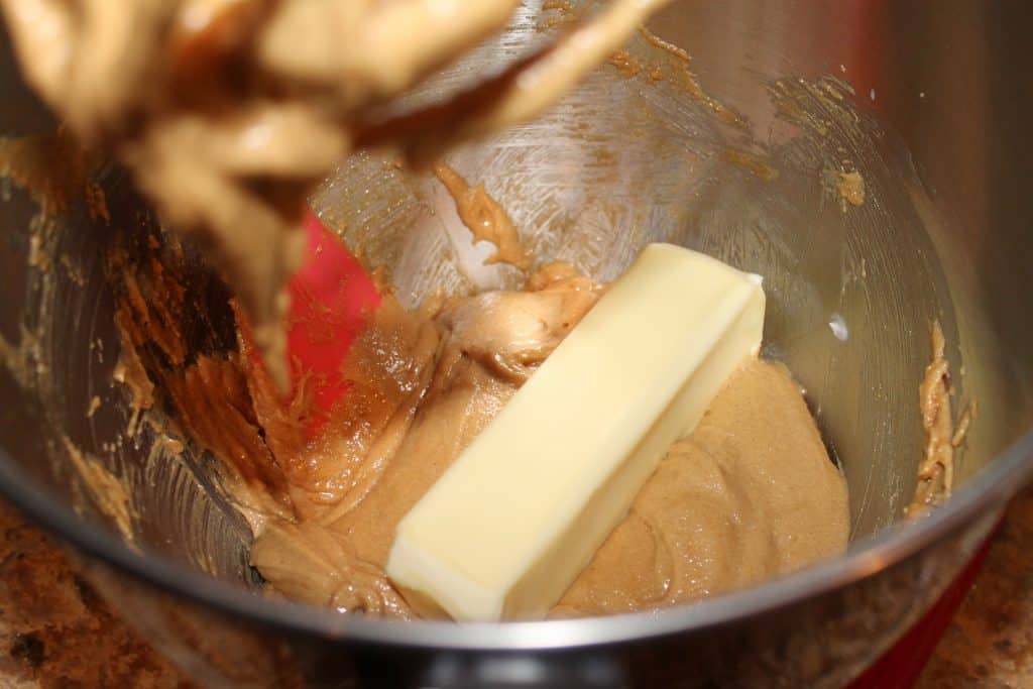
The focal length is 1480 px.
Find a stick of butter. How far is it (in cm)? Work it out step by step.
Location: (576, 442)
Edge pixels: (422, 612), (731, 268)
Apparent size = sqrt((731 - 422)^2 + (612 - 268)^2) = 462 px
Real size: about 10.2 cm
Depth = focal length * real size / apparent size = 1480 * 10.2 / 462 = 32.7 cm
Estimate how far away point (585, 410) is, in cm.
32.8
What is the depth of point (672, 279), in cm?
35.3
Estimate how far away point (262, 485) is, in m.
0.351
